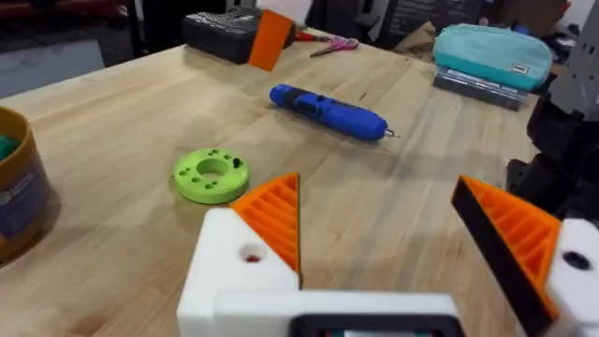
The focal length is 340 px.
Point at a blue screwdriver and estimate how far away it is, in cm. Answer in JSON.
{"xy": [328, 111], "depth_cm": 54.0}
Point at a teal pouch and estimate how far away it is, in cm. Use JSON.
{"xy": [487, 56], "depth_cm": 74.0}
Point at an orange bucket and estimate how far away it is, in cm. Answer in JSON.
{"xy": [19, 191], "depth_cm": 28.0}
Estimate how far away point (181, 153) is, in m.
0.455
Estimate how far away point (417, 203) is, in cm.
44.0
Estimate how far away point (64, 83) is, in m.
0.560
